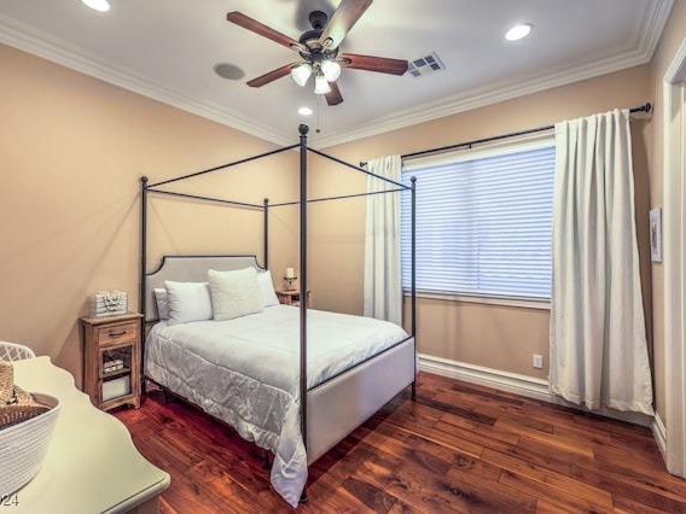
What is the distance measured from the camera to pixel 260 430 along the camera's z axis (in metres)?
1.92

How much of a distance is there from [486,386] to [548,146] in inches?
90.8

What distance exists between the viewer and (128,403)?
2642 millimetres

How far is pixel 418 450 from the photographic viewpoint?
2194 mm

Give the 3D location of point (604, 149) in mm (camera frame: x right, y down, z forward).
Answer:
(2042, -845, 2610)

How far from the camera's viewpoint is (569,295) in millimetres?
2692

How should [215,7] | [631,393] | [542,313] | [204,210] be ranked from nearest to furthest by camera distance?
[215,7]
[631,393]
[542,313]
[204,210]

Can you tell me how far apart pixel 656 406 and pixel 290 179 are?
4.30 meters

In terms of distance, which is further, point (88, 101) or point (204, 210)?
point (204, 210)

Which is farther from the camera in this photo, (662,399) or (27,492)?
(662,399)

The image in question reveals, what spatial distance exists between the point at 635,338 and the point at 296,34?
3.35 m

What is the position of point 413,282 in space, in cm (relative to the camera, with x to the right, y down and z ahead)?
(66, 24, 308)

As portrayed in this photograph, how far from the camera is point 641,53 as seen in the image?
8.27 ft

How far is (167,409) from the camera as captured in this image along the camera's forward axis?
268cm

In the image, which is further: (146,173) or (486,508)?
(146,173)

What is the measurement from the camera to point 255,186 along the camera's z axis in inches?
162

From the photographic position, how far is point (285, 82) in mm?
3037

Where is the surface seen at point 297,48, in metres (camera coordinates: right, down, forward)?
(-0.30, -1.36, 2.12)

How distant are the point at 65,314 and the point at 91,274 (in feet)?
1.16

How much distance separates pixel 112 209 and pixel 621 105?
4.29 m

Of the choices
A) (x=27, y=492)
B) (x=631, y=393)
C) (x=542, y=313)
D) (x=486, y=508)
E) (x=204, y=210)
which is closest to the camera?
(x=27, y=492)

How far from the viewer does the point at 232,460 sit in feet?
6.76

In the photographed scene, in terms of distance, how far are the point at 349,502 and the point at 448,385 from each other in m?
1.84
